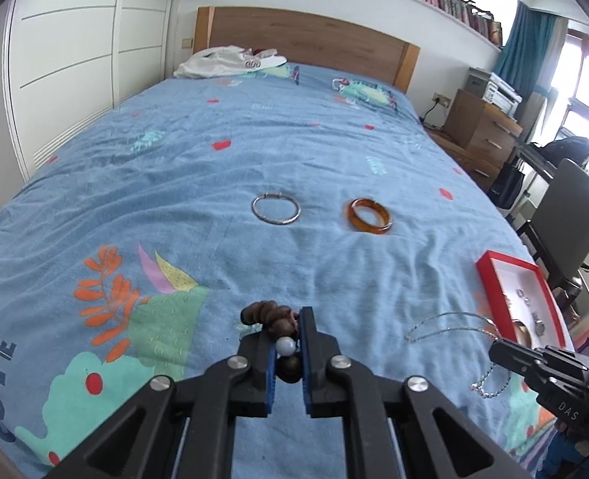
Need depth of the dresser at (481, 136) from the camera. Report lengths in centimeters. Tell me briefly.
133.7 cm from the camera.
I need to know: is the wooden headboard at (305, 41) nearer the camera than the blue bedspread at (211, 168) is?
no
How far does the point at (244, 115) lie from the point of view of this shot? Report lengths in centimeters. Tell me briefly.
Roughly 62.2 cm from the viewpoint.
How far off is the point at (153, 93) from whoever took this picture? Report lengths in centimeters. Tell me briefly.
Estimated at 78.8 cm.
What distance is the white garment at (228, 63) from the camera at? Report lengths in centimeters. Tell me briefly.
About 108.5 cm from the camera.
